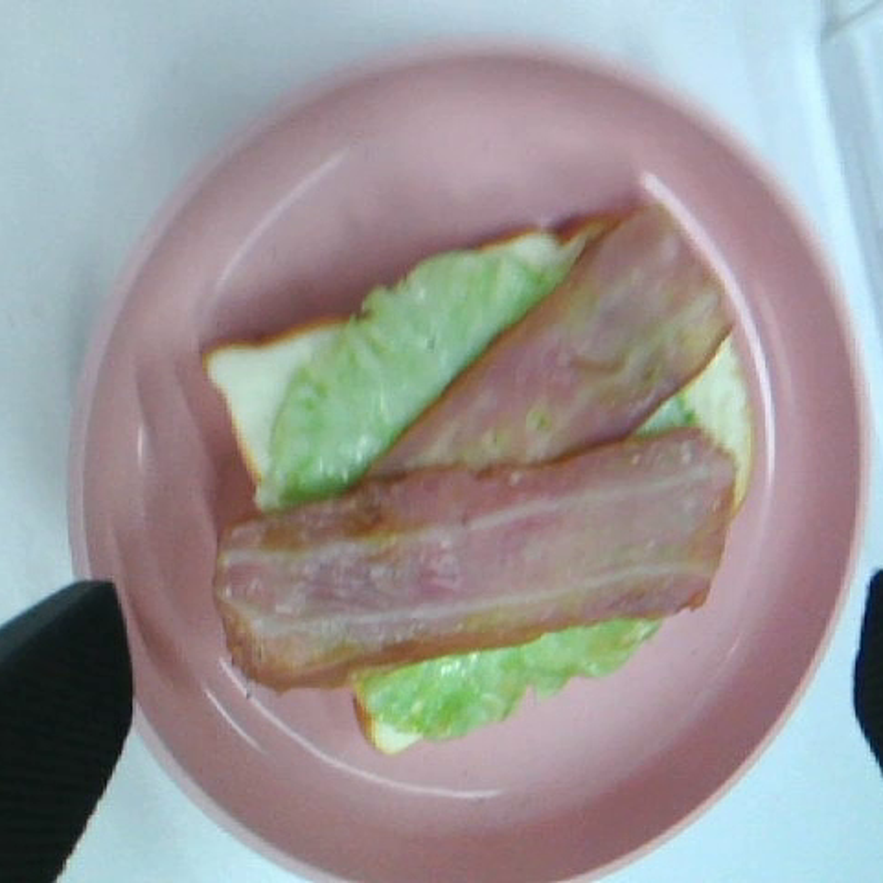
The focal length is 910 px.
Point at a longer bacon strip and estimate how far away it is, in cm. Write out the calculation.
Location: (429, 561)
Edge pixels: (221, 610), (729, 502)
Span in the image = sqrt((729 - 221)^2 + (610 - 502)^2) = 519 px
True span ≈ 13.2 cm
Depth = focal length * true span / span in the image = 910 * 13.2 / 519 = 23.1 cm
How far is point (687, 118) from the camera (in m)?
0.233
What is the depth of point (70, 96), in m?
0.215
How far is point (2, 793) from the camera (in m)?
0.092
